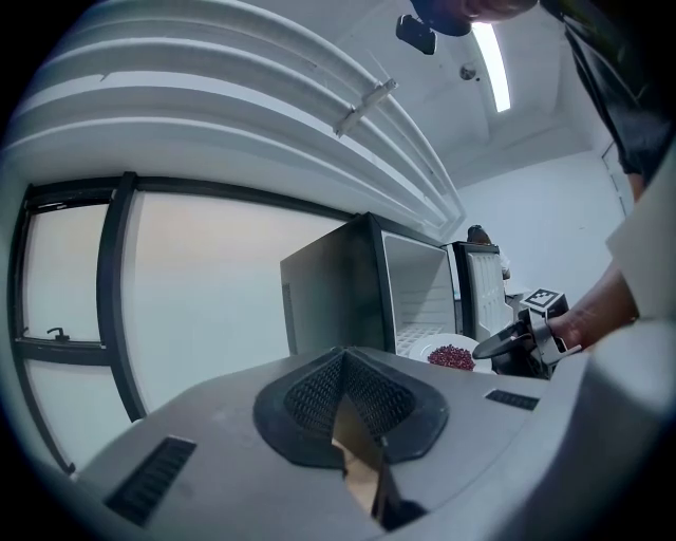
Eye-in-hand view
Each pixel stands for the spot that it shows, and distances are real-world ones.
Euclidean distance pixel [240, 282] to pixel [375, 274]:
833 millimetres
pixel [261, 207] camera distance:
928 millimetres
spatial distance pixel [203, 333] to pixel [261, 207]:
798 millimetres
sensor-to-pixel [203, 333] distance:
613 millimetres
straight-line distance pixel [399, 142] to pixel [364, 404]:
1344 millimetres
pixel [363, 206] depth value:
1335 millimetres
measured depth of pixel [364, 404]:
81 millimetres
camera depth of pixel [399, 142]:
908 millimetres
